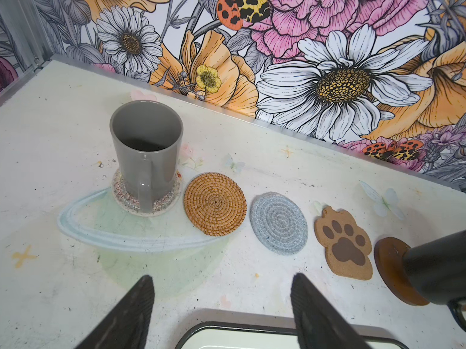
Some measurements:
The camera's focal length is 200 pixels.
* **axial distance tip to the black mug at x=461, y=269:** 0.125 meters.
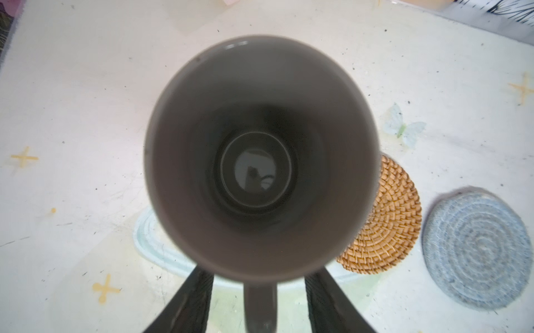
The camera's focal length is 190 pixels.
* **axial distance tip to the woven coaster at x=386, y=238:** 0.066 meters.
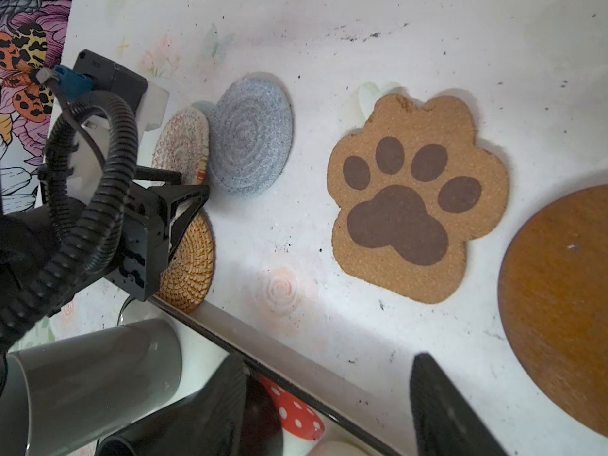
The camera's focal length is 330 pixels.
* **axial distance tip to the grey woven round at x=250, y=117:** 0.226 meters.
